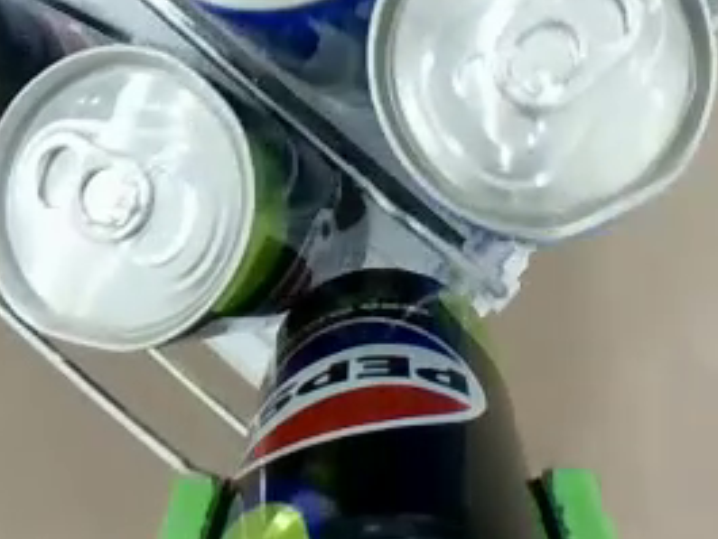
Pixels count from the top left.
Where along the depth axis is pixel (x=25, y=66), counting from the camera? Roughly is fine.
18 cm

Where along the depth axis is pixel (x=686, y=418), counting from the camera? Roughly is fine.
28 cm

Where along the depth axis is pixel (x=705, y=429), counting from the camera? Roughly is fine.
28 cm

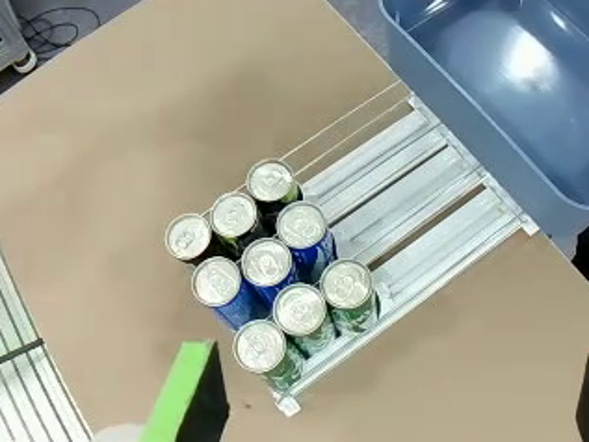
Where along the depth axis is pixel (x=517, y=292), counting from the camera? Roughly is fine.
76 cm

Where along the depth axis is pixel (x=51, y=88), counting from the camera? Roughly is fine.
99 cm

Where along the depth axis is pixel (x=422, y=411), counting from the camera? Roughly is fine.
72 cm

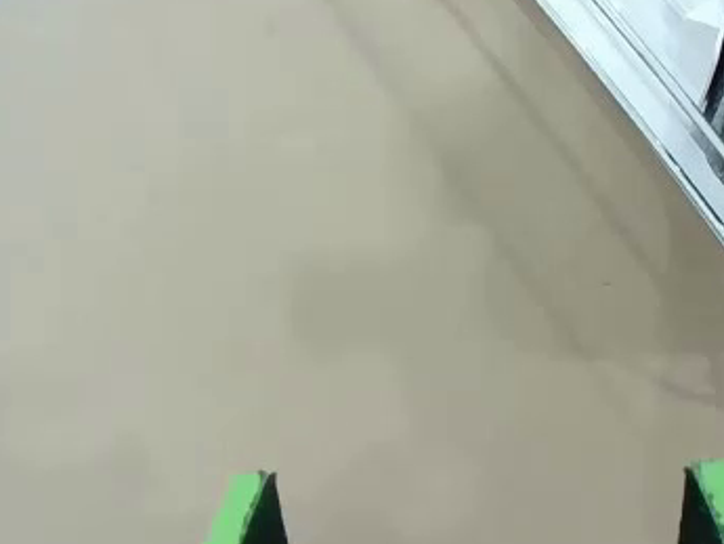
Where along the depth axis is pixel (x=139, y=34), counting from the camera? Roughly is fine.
32 cm

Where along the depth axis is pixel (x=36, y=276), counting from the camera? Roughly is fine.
32 cm

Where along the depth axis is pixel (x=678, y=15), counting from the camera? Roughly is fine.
25 cm

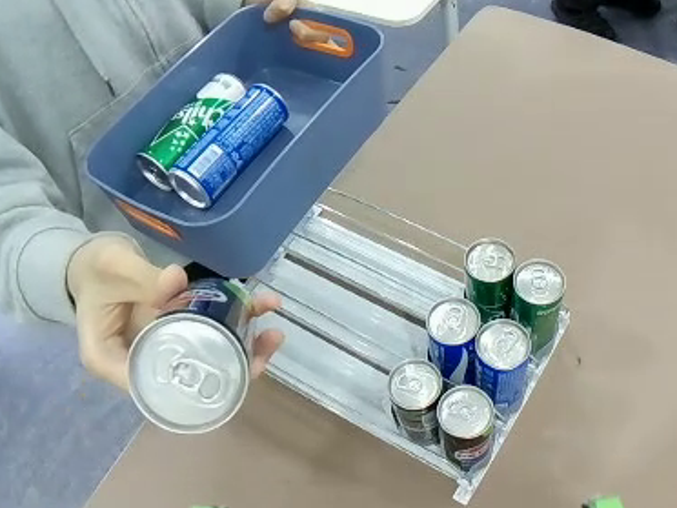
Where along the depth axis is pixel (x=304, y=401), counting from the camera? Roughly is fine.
73 cm

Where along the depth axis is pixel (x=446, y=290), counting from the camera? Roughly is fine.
78 cm

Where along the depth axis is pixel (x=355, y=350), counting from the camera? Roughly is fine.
76 cm

